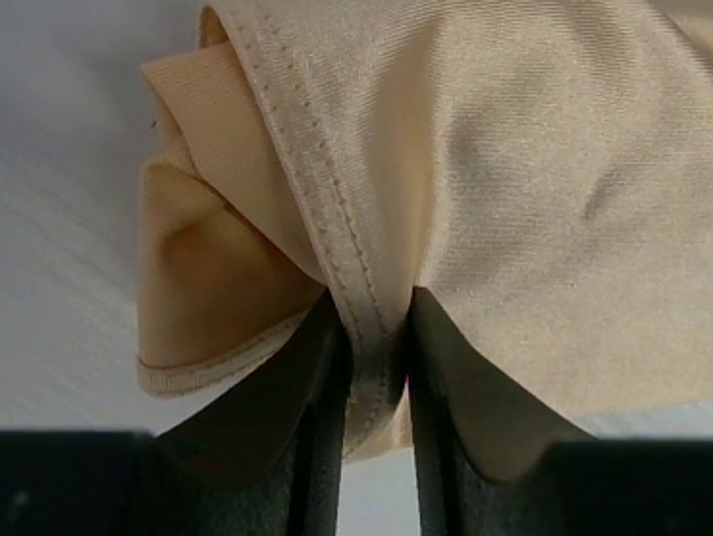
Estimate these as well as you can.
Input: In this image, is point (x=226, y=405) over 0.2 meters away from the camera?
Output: no
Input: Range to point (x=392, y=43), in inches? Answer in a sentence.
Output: The z-distance from the camera to point (x=392, y=43) is 4.6 inches.
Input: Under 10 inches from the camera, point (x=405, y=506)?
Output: yes
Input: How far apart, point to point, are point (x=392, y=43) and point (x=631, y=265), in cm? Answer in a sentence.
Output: The distance of point (x=392, y=43) from point (x=631, y=265) is about 6.7 centimeters.
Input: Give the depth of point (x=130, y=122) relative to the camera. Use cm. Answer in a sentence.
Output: From where the picture was taken, point (x=130, y=122) is about 13.6 centimeters away.
